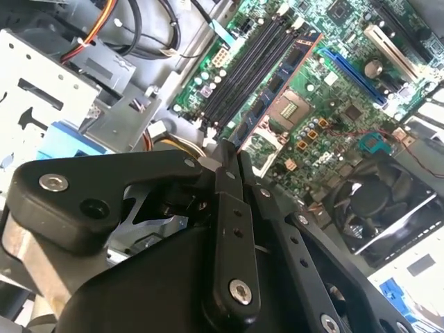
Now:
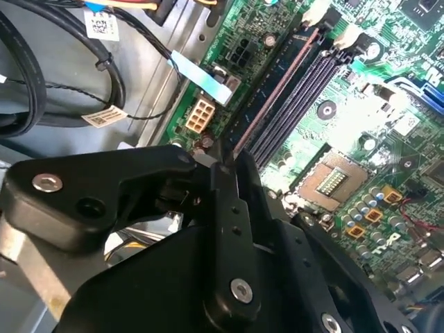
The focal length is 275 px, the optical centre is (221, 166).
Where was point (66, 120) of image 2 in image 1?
[144, 53]
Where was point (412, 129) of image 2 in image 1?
[334, 82]
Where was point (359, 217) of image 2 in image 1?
[304, 134]
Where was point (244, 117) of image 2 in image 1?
[243, 62]
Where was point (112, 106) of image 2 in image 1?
[171, 48]
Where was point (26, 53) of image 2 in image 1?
[138, 11]
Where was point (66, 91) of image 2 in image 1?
[145, 37]
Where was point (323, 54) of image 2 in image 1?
[287, 32]
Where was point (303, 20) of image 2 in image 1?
[277, 12]
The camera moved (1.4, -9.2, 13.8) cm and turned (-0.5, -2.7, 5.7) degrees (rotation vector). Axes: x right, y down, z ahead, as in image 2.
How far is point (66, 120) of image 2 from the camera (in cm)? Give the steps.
In image 1: (144, 53)
Lens distortion: small
Corrected for the turn = (144, 53) rotated by (0.5, 2.7, -5.7) degrees = (147, 59)
Disparity in x = 147 - 66 = 81 px
Pixels from centre = 147 - 221 = -74 px
Depth = (focal length * move right - pixels from centre * move ahead) / disparity = (275 * 1.4 - (-74) * 13.8) / 81 = (385 - (-1021.2)) / 81 = 1406.2 / 81 = 17.4 cm
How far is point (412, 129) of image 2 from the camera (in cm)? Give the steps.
In image 1: (334, 82)
Lens distortion: small
Corrected for the turn = (334, 82) rotated by (0.5, 2.7, -5.7) degrees = (340, 66)
Disparity in x = 340 - 412 = -72 px
Pixels from centre = 340 - 221 = 119 px
Depth = (focal length * move right - pixels from centre * move ahead) / disparity = (275 * 1.4 - 119 * 13.8) / (-72) = (385 - 1642.2) / (-72) = -1257.2 / (-72) = 17.5 cm
